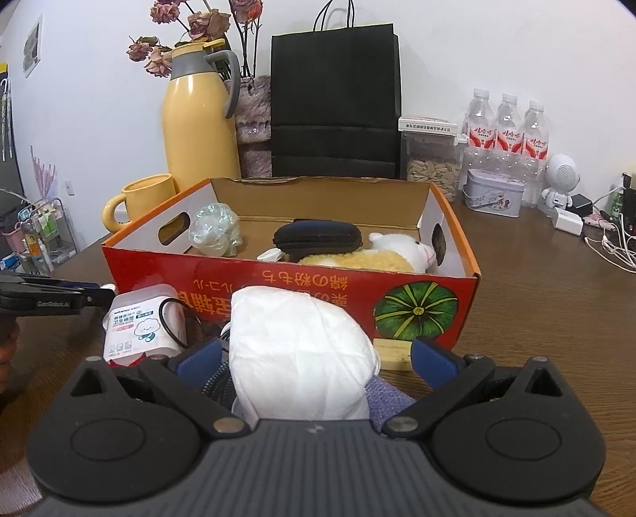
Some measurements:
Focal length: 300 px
Q: If the photo is trimmed a little at a time from the bottom, which of the white soft packet seen at (301, 360) or the plush toy gets cut off first?
A: The white soft packet
Q: Would the white soft packet seen at (301, 360) lead if the plush toy and the white soft packet seen at (301, 360) got reeled in toward the camera together?
A: Yes
